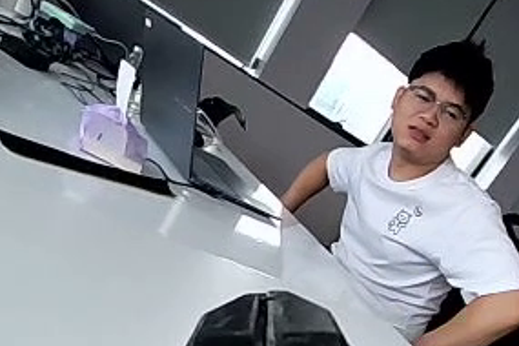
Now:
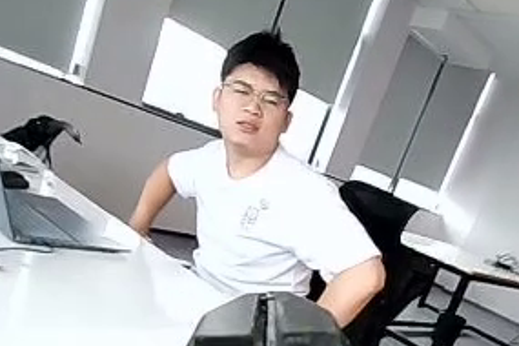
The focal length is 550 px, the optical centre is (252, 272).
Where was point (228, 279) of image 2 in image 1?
[361, 276]
